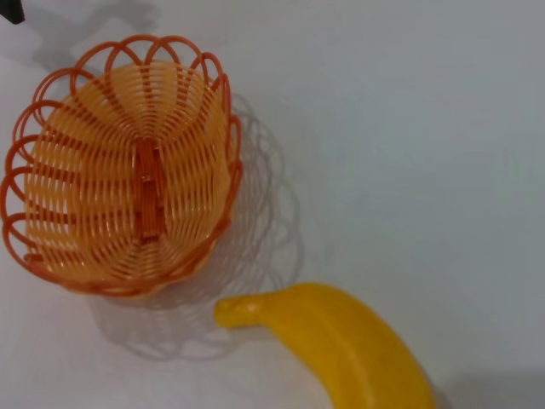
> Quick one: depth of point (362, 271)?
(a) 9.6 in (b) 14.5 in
a
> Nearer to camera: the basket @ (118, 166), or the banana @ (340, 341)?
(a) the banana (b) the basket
a
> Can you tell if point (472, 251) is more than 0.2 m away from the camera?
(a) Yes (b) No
a
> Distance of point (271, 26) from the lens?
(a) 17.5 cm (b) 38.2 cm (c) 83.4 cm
b
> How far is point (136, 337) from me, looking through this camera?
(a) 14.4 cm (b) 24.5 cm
b
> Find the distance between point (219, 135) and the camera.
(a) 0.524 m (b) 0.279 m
b
